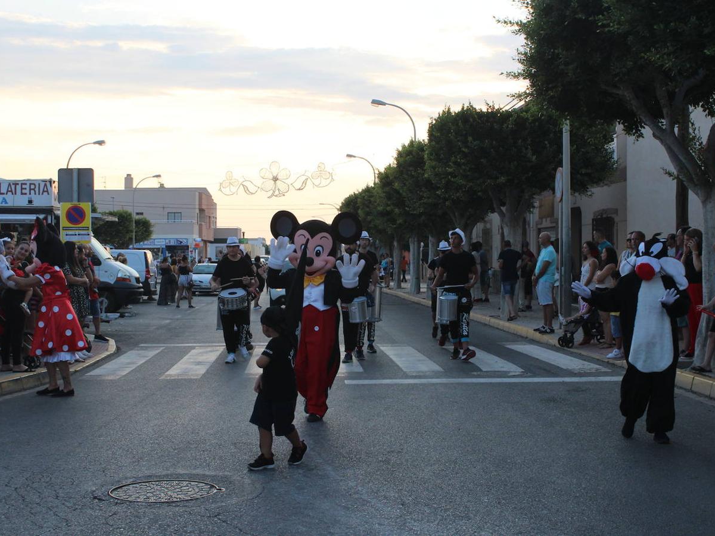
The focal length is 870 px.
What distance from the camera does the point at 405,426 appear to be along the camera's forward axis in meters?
7.79

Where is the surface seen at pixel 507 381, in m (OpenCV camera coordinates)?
(1.82, 1.38, 10.62)

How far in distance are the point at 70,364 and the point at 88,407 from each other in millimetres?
3744

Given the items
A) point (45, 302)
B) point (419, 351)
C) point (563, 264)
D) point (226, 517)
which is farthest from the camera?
point (563, 264)

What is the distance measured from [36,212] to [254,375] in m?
12.6

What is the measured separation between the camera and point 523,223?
126 ft

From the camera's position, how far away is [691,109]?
69.0ft

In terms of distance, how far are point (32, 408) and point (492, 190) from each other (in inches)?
793

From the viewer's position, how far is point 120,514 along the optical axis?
16.7 feet

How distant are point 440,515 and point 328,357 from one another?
121 inches

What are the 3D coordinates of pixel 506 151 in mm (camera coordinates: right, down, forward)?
(4414, -3459, 25912)

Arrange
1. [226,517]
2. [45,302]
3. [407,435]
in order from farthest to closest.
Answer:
[45,302], [407,435], [226,517]

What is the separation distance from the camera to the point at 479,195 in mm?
27486

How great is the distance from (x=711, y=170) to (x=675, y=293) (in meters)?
4.59

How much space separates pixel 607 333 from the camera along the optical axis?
13.9 m

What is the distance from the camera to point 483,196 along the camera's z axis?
27.9 m

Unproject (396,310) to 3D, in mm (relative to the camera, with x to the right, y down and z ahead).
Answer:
(1163, 1271, 25995)

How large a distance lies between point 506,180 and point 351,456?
2022 centimetres

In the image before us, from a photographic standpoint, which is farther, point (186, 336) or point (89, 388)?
point (186, 336)

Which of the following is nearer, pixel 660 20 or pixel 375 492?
pixel 375 492

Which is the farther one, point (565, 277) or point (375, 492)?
point (565, 277)

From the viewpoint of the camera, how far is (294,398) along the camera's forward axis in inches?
252

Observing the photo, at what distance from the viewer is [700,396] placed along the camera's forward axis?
9766 millimetres
